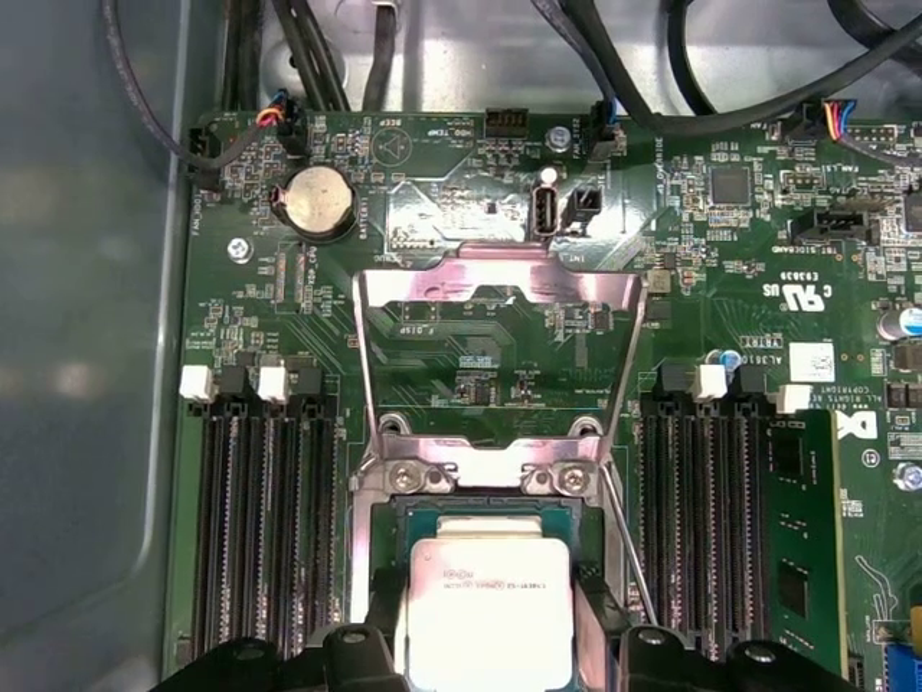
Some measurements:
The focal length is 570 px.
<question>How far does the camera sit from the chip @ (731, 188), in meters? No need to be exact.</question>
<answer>0.17 meters</answer>
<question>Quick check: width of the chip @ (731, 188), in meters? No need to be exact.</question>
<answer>0.01 meters</answer>
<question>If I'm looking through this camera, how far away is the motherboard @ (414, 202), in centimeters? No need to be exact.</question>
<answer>17 centimeters</answer>
